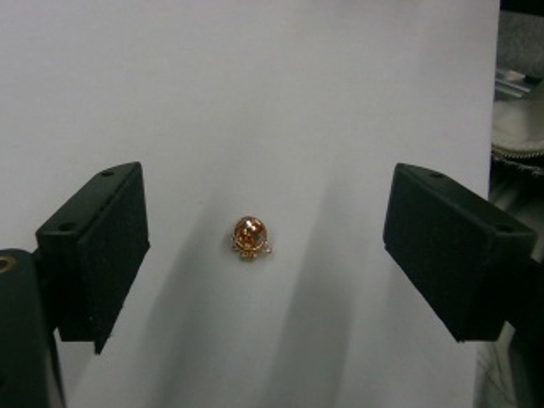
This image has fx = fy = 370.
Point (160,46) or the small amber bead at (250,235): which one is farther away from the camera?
point (160,46)

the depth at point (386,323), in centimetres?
12.1

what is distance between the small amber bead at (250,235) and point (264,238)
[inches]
0.2

